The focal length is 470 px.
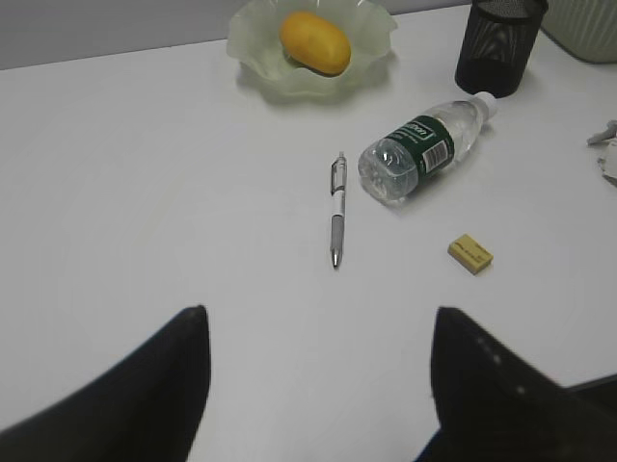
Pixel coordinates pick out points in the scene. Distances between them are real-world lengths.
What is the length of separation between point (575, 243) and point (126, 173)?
447 mm

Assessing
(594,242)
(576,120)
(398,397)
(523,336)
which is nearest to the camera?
(398,397)

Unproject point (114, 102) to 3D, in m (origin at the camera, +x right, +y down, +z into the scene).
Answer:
(-0.241, -0.138, 0.590)

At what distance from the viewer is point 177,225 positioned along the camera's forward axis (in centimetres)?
45.9

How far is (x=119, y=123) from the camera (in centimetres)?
56.3

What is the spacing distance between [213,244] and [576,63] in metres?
0.523

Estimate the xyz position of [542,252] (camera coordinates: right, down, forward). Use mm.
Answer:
(208, 35, 428)

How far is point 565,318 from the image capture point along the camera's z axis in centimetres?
38.6

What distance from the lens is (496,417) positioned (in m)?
0.082

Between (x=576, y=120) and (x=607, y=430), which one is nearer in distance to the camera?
(x=607, y=430)

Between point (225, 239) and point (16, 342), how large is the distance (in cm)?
18.5

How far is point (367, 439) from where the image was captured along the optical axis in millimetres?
329

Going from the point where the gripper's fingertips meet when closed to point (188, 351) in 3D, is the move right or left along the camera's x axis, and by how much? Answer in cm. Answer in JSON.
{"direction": "left", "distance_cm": 2.8}

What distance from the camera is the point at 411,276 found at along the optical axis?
414 mm

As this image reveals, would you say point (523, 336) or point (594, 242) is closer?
point (523, 336)

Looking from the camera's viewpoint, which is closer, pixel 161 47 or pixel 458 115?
pixel 458 115

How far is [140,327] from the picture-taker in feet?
1.273

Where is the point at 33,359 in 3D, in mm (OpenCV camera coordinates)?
(-215, 114, 372)

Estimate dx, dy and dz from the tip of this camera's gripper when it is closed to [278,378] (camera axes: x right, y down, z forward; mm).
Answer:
(-26, 92, 237)

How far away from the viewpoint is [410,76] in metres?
0.612

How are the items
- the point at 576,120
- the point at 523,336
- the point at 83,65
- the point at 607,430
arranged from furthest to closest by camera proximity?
the point at 83,65 → the point at 576,120 → the point at 523,336 → the point at 607,430

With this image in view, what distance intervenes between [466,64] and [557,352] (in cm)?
35.3

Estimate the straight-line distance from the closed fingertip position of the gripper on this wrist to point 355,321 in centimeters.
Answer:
27.4

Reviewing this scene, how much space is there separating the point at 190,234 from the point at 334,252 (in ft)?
0.455

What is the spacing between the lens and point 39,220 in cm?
46.6

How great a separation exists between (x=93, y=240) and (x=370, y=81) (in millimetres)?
377

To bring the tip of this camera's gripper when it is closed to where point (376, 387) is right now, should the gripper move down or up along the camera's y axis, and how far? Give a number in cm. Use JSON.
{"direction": "down", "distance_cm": 9.7}
